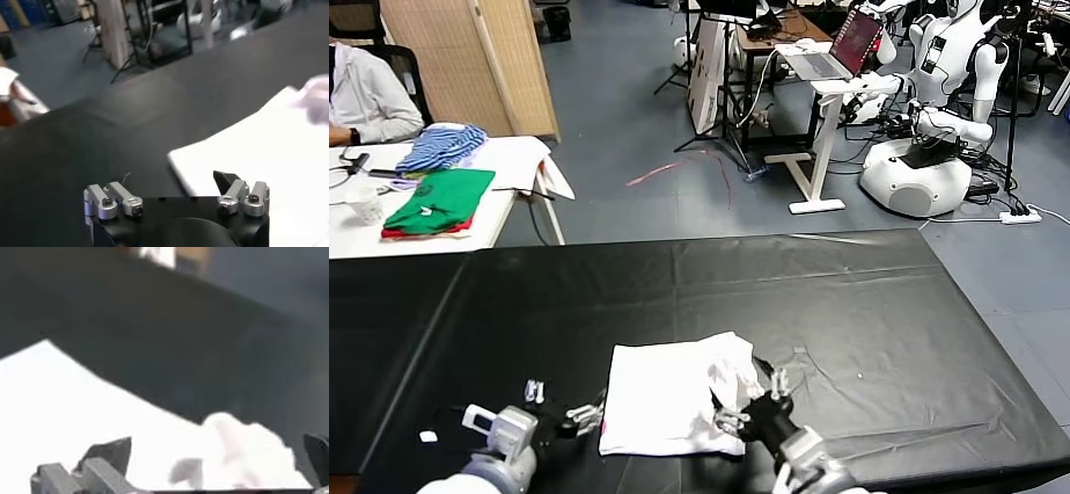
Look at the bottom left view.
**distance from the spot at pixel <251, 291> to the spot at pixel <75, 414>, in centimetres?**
260.7cm

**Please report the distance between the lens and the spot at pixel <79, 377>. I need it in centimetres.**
43.6cm

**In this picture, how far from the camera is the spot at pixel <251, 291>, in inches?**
112.9in

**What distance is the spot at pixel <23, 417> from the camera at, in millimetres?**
379mm

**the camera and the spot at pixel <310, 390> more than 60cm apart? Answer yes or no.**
no

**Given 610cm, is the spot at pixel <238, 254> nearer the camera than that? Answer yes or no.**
yes

